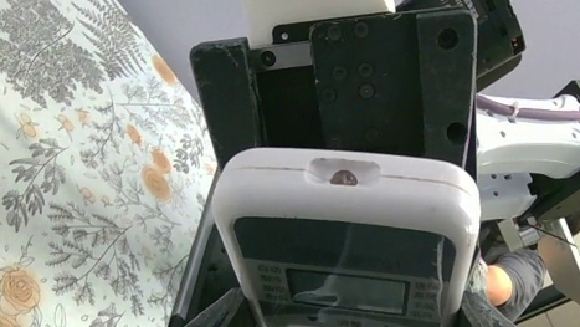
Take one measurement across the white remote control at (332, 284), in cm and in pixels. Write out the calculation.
Actual size ≈ 5.0 cm
Edge pixels: (236, 273), (460, 300)
Size in the image = √((460 - 236)² + (300 - 273)²) = 226 px
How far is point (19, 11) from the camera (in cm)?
45.4
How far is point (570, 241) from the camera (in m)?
1.03
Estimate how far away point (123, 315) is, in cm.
40.2
